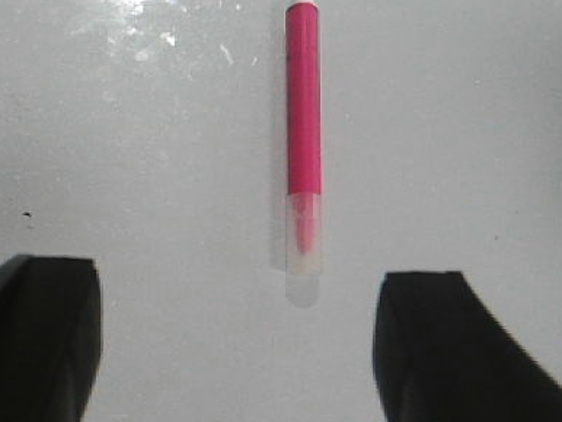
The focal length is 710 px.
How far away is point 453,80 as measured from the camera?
1.154ft

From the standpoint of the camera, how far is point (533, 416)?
84 millimetres

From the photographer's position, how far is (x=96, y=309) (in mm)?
111

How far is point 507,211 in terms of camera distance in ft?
1.122

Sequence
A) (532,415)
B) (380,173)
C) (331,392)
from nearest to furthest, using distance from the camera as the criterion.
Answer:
(532,415), (331,392), (380,173)

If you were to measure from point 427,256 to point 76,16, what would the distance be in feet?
0.648

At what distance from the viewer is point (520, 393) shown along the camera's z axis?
88 millimetres

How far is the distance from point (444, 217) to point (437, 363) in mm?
250

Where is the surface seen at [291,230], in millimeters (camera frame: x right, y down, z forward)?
(5, 9, 319)

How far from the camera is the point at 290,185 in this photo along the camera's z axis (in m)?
0.320

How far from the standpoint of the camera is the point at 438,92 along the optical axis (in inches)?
13.75

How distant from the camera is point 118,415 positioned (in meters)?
0.296

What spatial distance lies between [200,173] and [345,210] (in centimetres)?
6.9

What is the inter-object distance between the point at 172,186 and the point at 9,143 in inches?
2.92

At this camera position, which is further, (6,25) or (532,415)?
(6,25)

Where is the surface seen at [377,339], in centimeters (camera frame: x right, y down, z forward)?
(1.5, 2.0, 11.7)

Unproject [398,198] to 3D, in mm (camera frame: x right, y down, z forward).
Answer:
(54, -6, 335)

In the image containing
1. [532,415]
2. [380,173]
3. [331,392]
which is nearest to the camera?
[532,415]

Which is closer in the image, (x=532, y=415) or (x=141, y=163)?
(x=532, y=415)

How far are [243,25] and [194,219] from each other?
9.9 cm

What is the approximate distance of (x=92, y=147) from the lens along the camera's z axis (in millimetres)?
316

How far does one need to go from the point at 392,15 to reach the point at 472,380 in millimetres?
292

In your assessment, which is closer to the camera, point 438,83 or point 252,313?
point 252,313
